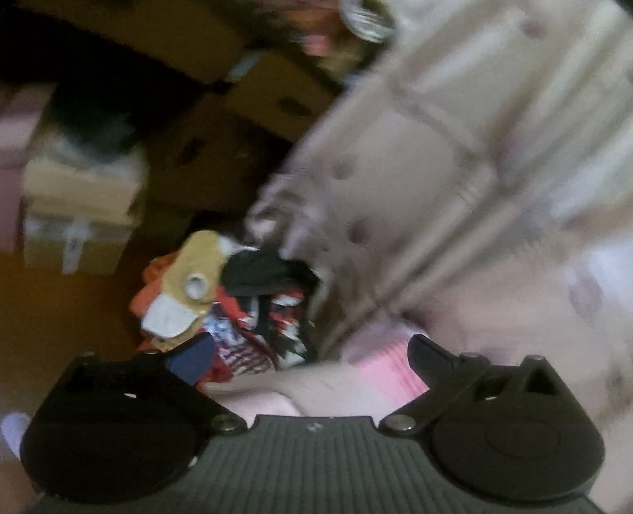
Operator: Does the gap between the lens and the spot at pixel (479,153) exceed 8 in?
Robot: Yep.
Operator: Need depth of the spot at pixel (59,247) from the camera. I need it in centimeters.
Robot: The depth of the spot at pixel (59,247) is 52.5 cm.
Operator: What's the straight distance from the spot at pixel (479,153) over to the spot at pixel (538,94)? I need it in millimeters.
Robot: A straight line from the spot at pixel (479,153) to the spot at pixel (538,94) would be 181 mm long.
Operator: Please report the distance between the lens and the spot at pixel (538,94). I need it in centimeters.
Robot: The depth of the spot at pixel (538,94) is 36.9 cm.
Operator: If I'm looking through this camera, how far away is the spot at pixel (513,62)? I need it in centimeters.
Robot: Looking through the camera, the spot at pixel (513,62) is about 41.2 cm away.
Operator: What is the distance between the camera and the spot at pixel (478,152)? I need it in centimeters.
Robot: Seen from the camera, the spot at pixel (478,152) lies at a depth of 45.7 cm.
